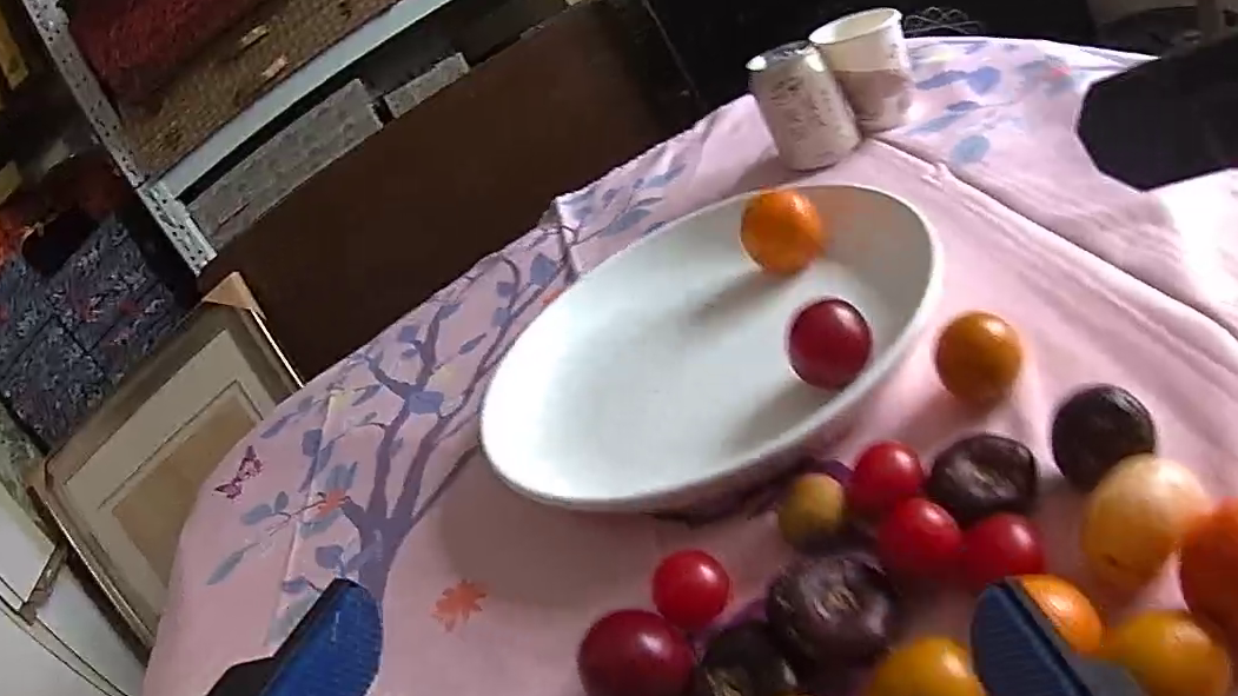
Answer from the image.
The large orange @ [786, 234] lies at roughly 404 mm from the camera.
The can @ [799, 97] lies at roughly 493 mm from the camera.
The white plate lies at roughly 393 mm from the camera.
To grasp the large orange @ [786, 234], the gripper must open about 47 mm.
